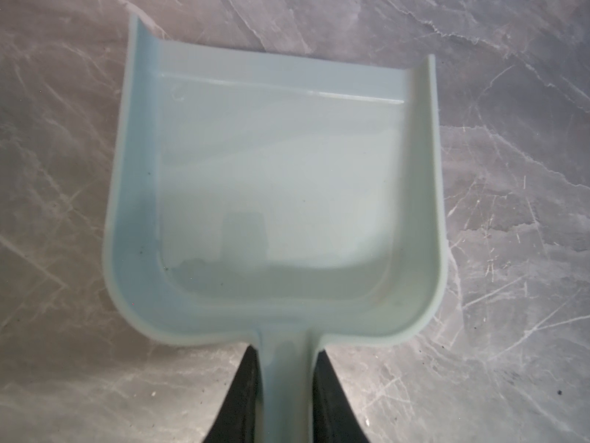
> Compare the depth of the point at 294,366 and the point at 303,28. Which is farther? Answer in a sentence.
For the point at 294,366 versus the point at 303,28, the deeper object is the point at 303,28.
> How far is the point at 294,366 located from the point at 460,362? Answer in a sentence.
The point at 294,366 and the point at 460,362 sit about 15.7 centimeters from each other.
> The point at 460,362 or the point at 271,193, farther from camera? Answer in a sentence.
Comparing how far the point at 460,362 and the point at 271,193 are from the camera, the farther is the point at 460,362.
> distance from camera to the point at 152,357? Answer in a sentence.
The distance from the camera to the point at 152,357 is 12.3 centimeters.
> I need the actual distance from the point at 152,357 to the point at 92,77, not the on-screen one. Answer in a sentence.
Going straight from the point at 152,357 to the point at 92,77 covers 14.3 centimeters.
> is the point at 92,77 nearer to camera compared to the point at 568,230
Yes or no?
Yes
> Length of the straight line joining the point at 303,28 and the point at 271,193? Answer in a sentence.
The 3D distance between the point at 303,28 and the point at 271,193 comes to 13.1 centimeters.
